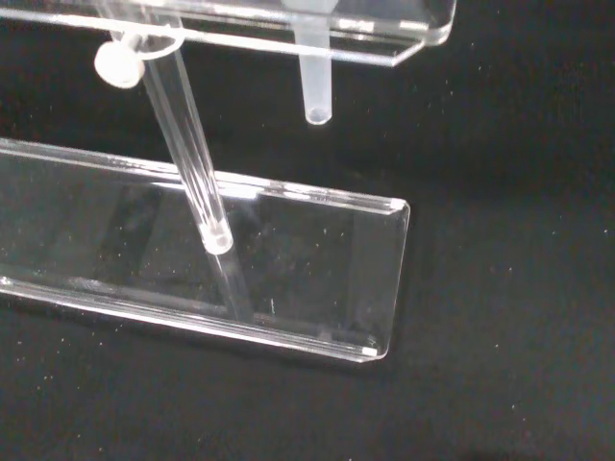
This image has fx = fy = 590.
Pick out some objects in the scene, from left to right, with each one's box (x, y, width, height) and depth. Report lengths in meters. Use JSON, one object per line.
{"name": "clear acrylic rack", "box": [0, 0, 455, 362], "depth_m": 0.324}
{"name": "clear plastic tube", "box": [143, 50, 91, 205], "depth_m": 0.214}
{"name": "translucent white tube", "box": [283, 0, 55, 125], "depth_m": 0.199}

